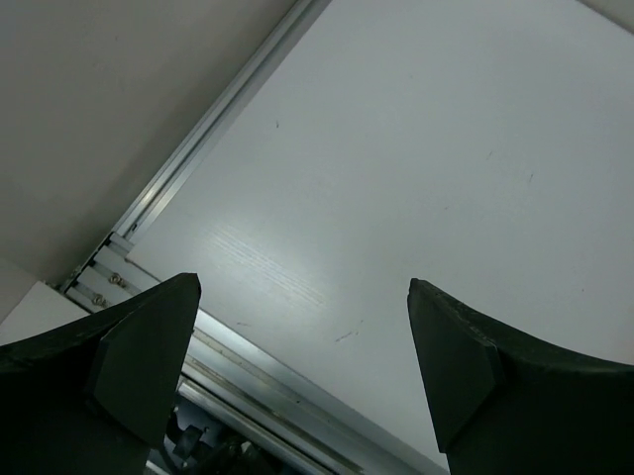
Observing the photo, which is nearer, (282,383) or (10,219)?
(10,219)

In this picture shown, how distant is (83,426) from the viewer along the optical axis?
0.08 meters

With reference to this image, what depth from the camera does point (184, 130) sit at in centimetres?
50.2

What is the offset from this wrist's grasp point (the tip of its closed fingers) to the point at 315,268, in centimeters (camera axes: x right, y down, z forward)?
(0.4, 1.6, 31.5)

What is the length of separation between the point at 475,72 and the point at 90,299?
0.58m

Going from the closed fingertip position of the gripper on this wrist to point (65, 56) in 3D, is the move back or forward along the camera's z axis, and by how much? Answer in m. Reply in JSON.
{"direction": "forward", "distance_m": 0.147}

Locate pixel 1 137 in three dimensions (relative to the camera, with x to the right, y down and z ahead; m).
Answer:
(-0.236, -0.078, 0.288)

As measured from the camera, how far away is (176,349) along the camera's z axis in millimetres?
127

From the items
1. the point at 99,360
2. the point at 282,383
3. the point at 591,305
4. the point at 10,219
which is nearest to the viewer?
the point at 99,360

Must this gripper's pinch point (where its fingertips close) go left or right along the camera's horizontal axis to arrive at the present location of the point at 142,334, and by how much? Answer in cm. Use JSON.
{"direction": "left", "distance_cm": 4.1}

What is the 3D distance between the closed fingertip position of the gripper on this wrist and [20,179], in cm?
30.7

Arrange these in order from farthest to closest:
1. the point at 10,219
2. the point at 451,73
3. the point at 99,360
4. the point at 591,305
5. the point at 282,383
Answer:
1. the point at 451,73
2. the point at 591,305
3. the point at 282,383
4. the point at 10,219
5. the point at 99,360

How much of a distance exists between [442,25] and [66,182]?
20.81 inches

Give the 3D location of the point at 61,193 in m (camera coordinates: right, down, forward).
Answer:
(-0.248, -0.046, 0.374)

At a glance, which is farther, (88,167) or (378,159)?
(378,159)

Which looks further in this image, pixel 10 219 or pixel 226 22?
pixel 226 22

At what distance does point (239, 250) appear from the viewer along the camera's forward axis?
46.0 centimetres

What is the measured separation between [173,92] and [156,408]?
41.1cm

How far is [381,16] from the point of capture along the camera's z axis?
0.55 m

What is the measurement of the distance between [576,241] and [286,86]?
432mm

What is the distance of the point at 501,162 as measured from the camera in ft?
1.71

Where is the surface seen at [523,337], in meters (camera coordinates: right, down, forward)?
(0.046, 0.022, 0.087)

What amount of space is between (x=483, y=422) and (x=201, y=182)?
44.3 centimetres

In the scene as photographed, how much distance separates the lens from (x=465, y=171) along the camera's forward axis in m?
0.51

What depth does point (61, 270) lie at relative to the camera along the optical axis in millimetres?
441

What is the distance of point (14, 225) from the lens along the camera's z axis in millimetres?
345

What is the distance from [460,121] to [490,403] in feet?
1.69
